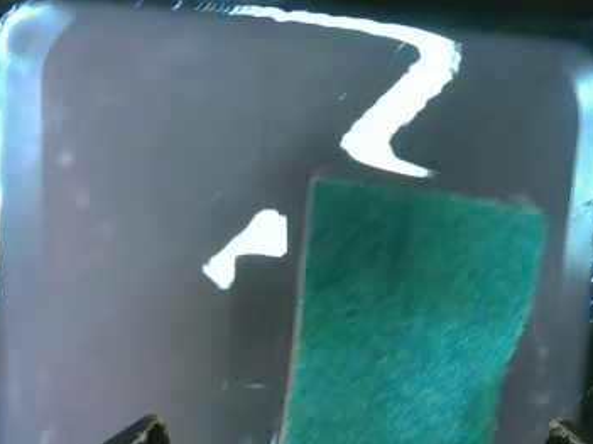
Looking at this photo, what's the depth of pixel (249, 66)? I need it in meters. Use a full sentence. Pixel (249, 66) lies at roughly 0.152 meters from the camera.
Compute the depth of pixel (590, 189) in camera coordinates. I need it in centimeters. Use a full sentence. Looking through the camera, pixel (590, 189) is about 14.5 centimeters away.
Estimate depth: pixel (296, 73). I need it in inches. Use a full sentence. The z-distance from the camera to pixel (296, 73) is 5.9 inches.
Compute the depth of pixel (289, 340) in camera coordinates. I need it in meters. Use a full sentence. Measured from the camera, pixel (289, 340) is 0.156 meters away.
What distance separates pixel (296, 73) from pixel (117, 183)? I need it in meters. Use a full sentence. The direct distance between pixel (296, 73) and pixel (117, 183) works out to 0.058 meters.
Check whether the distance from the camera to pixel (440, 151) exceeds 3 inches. Yes.
